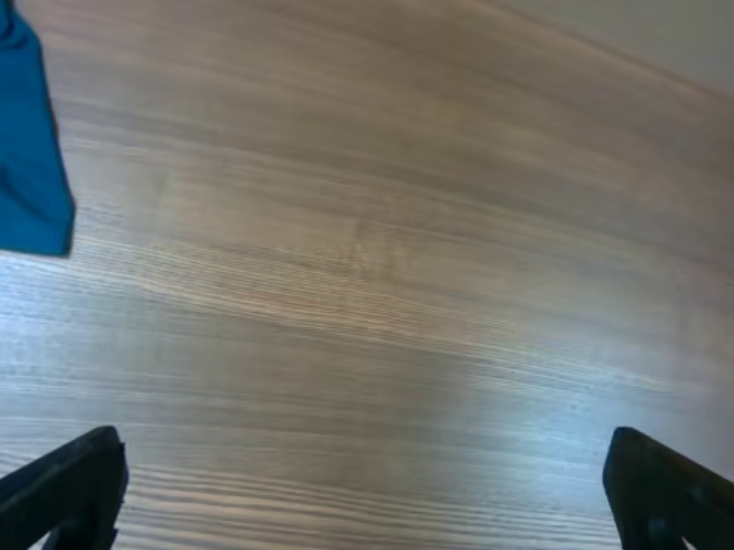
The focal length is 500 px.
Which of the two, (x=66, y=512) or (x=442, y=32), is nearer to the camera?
(x=66, y=512)

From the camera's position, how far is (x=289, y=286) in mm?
409

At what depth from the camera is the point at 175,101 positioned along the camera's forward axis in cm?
41.1

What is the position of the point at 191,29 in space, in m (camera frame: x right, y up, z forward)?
(-0.151, 0.212, 0.427)

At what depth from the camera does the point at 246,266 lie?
40.2 centimetres

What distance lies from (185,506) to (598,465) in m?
0.365

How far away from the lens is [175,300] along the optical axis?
381mm

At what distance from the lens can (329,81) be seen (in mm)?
456

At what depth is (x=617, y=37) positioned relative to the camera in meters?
0.563

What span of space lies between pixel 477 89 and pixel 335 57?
0.149 meters

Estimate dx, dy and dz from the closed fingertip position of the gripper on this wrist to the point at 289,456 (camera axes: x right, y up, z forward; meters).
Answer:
(-0.059, -0.106, 0.289)

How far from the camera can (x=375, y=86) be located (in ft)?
1.541

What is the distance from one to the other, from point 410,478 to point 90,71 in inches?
16.55

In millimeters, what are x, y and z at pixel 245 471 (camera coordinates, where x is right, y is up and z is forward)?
(-92, -148, 372)

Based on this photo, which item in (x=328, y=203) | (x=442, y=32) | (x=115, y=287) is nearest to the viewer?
(x=115, y=287)

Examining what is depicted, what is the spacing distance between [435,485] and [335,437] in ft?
0.313

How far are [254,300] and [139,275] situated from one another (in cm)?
8.8

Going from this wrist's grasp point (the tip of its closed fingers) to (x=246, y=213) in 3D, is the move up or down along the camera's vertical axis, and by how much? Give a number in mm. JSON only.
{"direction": "up", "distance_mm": 85}

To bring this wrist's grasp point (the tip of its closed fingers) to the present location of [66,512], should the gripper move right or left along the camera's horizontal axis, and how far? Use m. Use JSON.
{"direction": "left", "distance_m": 0.047}

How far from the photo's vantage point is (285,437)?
1.265ft

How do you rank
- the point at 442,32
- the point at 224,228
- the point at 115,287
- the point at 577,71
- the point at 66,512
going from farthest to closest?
the point at 577,71
the point at 442,32
the point at 224,228
the point at 115,287
the point at 66,512

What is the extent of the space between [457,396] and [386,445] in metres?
0.077

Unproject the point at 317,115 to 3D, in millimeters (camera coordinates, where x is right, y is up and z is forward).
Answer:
(-45, 143, 446)

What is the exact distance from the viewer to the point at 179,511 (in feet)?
1.164

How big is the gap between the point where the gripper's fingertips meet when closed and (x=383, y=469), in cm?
33.2

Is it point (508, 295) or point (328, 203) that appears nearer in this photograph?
point (328, 203)
